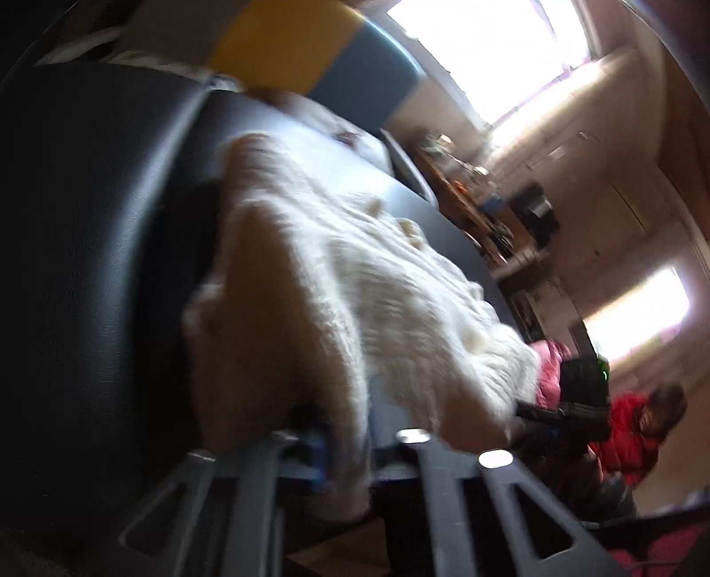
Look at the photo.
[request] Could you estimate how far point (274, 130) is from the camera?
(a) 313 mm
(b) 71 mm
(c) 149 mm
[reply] a
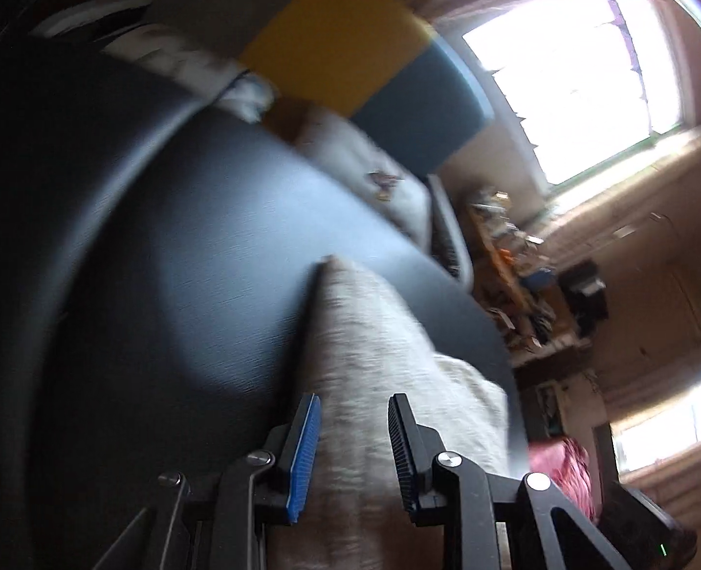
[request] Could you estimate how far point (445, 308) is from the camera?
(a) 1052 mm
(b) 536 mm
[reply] b
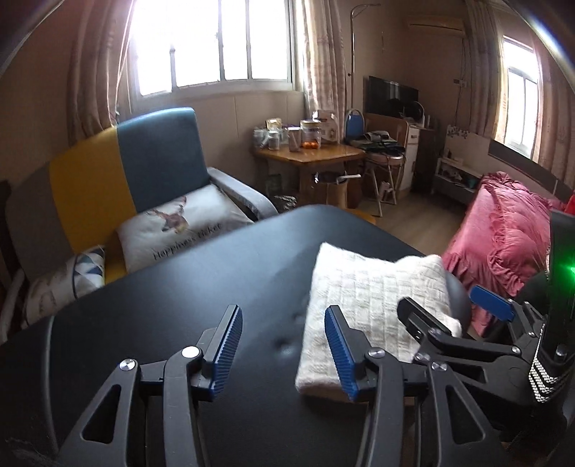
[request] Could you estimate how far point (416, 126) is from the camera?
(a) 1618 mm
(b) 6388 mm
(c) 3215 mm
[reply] a
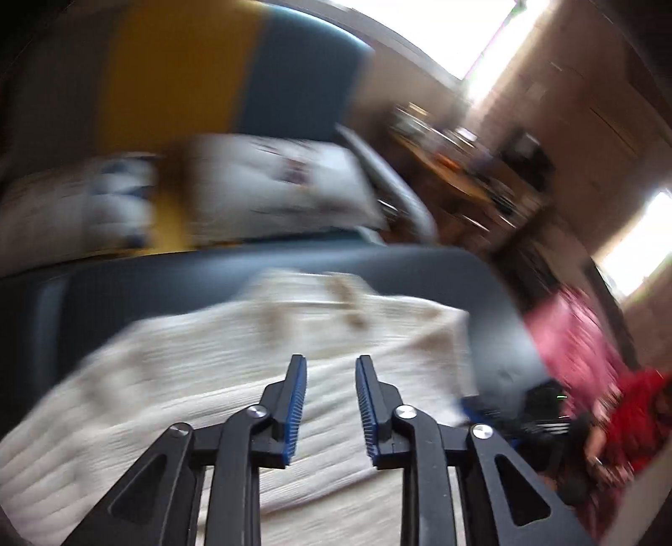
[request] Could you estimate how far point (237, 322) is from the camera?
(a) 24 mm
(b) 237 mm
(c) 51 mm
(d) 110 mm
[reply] b
